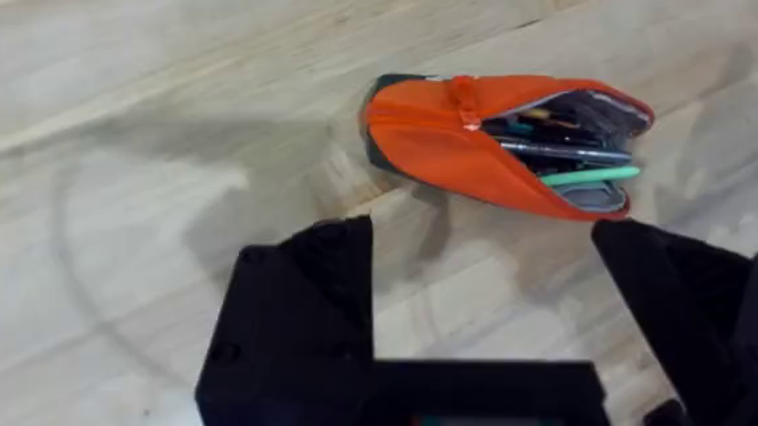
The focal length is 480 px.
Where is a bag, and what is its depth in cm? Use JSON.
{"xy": [437, 147], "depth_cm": 34.7}
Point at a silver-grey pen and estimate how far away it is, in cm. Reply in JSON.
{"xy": [566, 153], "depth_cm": 40.0}
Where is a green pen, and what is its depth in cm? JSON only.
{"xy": [592, 178], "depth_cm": 40.9}
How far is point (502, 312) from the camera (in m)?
0.444
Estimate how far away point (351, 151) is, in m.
0.402
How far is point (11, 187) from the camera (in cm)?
33.6
